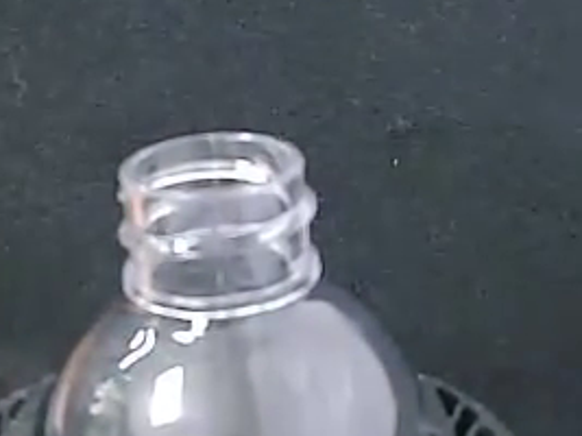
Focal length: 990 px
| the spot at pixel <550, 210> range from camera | 23.9 centimetres |
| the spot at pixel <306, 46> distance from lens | 26.4 centimetres |
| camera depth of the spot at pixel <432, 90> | 25.6 centimetres |
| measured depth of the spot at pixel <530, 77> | 25.7 centimetres |
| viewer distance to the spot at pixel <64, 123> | 25.5 centimetres |
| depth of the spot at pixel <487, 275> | 23.1 centimetres |
